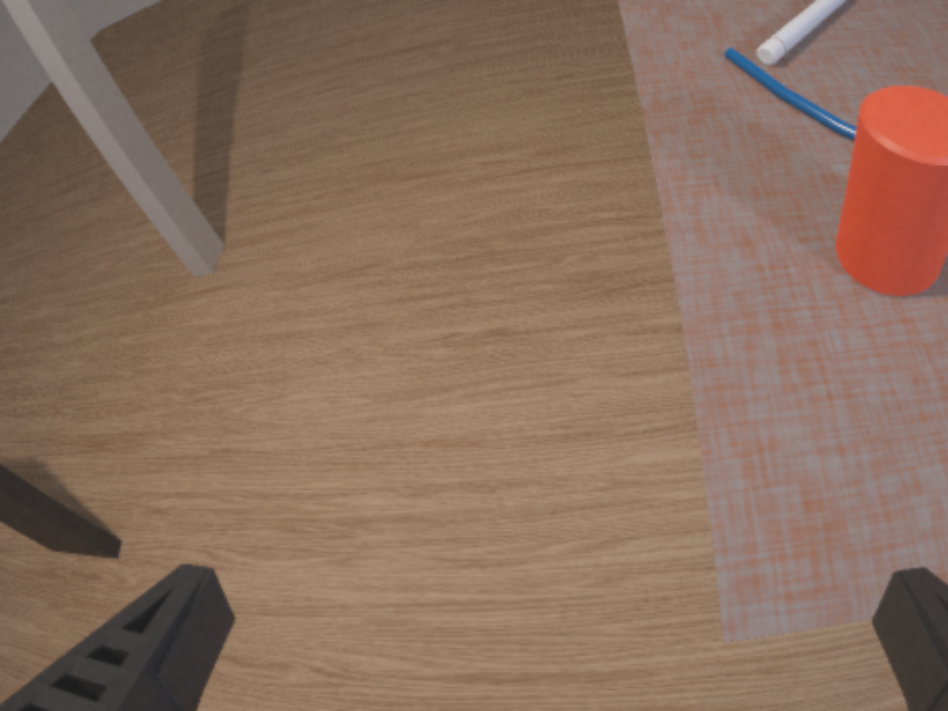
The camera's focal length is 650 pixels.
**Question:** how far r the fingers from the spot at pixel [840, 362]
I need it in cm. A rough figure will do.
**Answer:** roughly 12 centimeters

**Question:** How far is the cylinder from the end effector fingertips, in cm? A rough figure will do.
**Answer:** roughly 13 centimeters

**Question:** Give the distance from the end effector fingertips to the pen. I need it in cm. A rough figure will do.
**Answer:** roughly 28 centimeters

